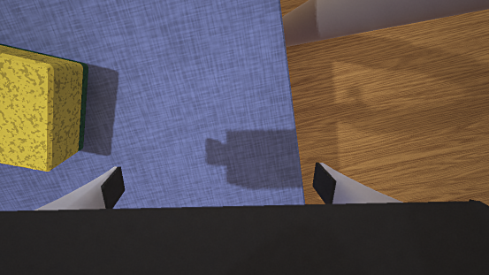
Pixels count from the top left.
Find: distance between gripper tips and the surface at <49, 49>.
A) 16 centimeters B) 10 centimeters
A) 16 centimeters
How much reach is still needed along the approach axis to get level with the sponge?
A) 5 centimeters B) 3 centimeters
B) 3 centimeters
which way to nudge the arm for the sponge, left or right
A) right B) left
B) left
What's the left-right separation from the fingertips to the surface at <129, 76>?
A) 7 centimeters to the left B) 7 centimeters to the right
A) 7 centimeters to the left
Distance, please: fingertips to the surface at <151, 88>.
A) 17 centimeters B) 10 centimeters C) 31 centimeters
B) 10 centimeters
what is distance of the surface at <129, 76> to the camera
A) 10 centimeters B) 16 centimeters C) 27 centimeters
B) 16 centimeters
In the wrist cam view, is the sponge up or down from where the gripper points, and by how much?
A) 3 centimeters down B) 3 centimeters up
B) 3 centimeters up
